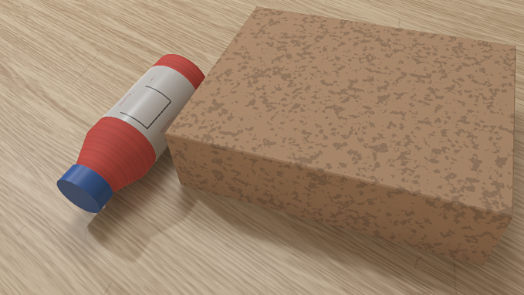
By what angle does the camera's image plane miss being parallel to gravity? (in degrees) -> approximately 46 degrees
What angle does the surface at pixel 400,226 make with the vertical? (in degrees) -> approximately 0 degrees
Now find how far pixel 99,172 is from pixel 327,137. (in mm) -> approximately 137 millimetres
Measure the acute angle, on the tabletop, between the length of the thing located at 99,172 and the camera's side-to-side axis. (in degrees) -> approximately 65 degrees
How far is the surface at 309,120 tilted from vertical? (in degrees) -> approximately 90 degrees
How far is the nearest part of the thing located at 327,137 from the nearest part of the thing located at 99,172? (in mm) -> approximately 12 millimetres
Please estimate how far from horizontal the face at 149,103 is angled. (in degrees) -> approximately 25 degrees
